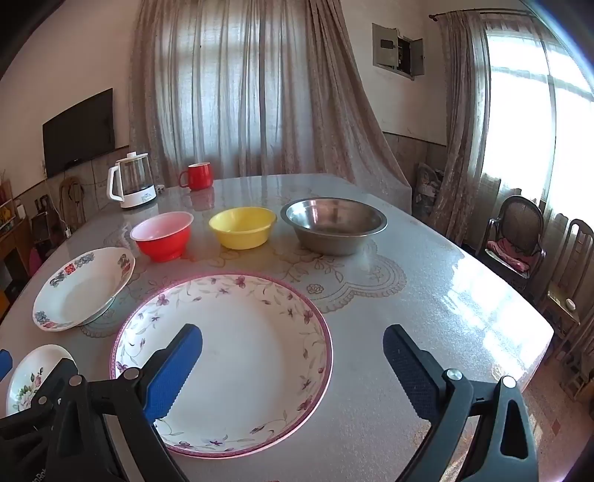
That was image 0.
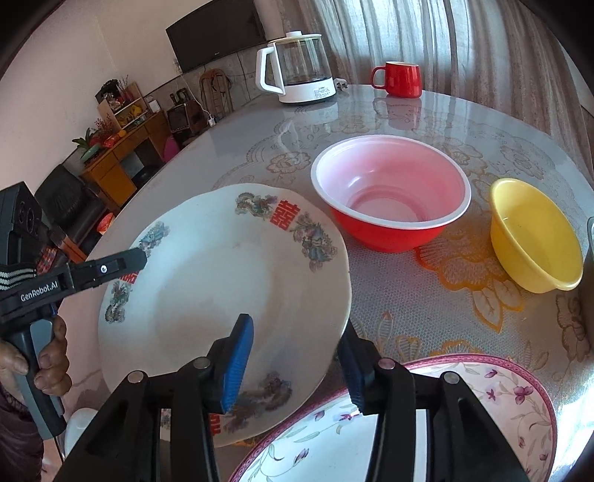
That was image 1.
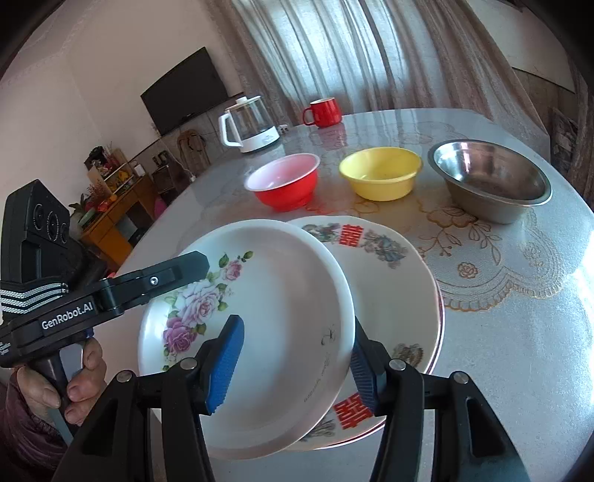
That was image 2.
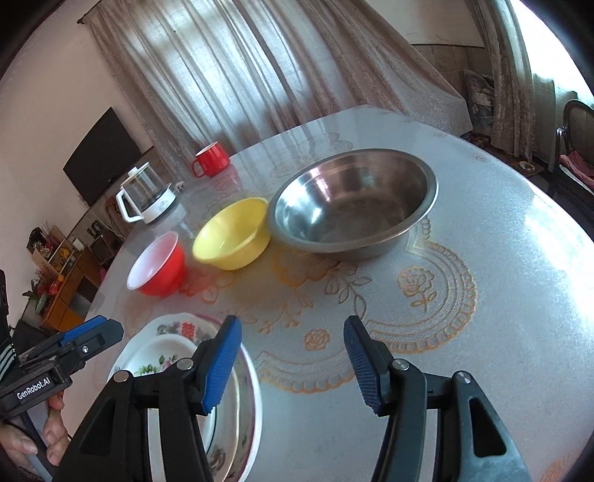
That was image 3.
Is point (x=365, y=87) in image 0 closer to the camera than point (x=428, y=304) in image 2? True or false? false
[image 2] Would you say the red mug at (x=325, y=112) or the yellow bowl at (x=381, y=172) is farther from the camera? the red mug
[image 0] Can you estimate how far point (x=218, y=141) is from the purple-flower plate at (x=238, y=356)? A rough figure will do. 1.8 meters
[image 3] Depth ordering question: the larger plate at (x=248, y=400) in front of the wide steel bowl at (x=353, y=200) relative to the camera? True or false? true
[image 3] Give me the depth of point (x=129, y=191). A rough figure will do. 0.5 meters
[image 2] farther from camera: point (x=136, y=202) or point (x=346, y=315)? point (x=136, y=202)
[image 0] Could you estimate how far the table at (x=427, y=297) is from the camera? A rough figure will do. 0.3 meters
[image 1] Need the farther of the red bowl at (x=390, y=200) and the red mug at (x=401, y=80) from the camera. the red mug
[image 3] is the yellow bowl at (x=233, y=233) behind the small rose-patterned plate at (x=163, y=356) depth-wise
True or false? true
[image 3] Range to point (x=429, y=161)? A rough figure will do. 0.3 meters
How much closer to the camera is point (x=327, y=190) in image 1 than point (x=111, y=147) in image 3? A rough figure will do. 1.3 meters
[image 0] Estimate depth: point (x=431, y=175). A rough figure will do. 2.1 meters
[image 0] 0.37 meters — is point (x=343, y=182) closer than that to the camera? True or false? false
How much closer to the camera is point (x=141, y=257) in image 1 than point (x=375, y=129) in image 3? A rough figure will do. 0.3 meters
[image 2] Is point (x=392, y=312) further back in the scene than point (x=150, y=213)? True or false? false
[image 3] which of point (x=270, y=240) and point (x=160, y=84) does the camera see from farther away point (x=160, y=84)
